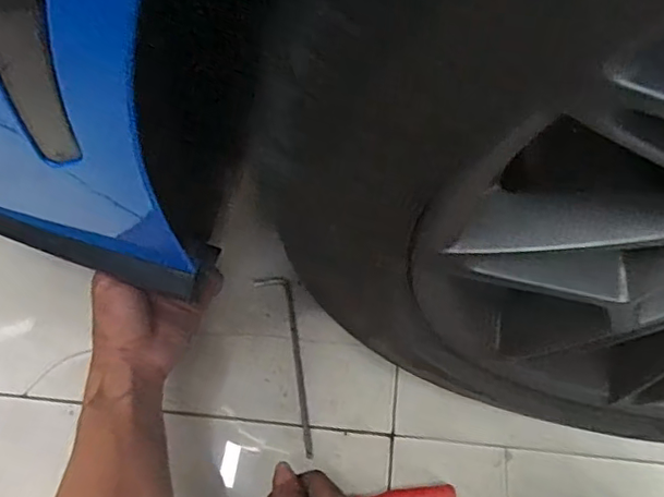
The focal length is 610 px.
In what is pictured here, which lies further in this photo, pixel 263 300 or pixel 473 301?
pixel 263 300

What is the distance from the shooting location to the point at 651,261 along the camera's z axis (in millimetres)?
325

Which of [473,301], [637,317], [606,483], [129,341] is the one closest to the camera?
[637,317]

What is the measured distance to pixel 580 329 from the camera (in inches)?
16.83

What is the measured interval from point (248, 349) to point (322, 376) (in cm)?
7.7

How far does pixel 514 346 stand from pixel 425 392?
17.0 centimetres

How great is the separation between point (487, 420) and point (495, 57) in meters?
0.374

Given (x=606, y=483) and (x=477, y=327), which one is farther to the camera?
(x=606, y=483)

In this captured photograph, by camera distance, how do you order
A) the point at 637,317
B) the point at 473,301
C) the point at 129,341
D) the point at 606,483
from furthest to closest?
the point at 606,483 → the point at 129,341 → the point at 473,301 → the point at 637,317

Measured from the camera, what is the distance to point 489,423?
57.1 centimetres

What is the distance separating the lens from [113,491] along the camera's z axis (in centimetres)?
36.7

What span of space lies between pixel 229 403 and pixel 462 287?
269 millimetres

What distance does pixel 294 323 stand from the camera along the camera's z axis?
618mm

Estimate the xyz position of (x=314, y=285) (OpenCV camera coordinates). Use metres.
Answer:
(-0.011, 0.023, 0.388)

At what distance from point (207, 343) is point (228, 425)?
8.2 cm

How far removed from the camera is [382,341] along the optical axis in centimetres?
42.0

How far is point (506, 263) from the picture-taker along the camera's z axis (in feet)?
1.056

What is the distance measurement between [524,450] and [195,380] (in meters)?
0.313

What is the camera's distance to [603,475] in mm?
545

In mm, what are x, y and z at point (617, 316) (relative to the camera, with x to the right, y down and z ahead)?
(164, 39, 345)

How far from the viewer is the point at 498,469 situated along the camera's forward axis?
0.557 metres

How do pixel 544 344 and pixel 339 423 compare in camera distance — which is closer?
pixel 544 344

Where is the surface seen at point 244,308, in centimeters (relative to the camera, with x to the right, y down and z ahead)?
(-8.7, 6.1, 61.9)
